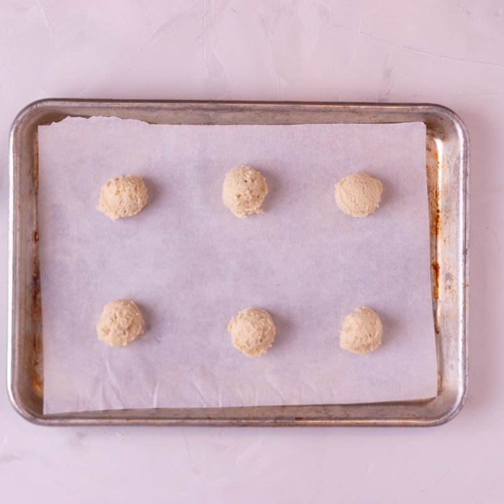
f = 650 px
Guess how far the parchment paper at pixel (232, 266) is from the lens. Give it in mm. 479 mm
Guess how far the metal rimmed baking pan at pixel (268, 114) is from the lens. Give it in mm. 477 mm
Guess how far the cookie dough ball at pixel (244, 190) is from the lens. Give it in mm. 458 mm
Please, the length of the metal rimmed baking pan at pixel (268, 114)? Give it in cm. 33.2 cm
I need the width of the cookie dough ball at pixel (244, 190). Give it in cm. 3.5 cm
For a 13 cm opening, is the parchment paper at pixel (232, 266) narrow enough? no
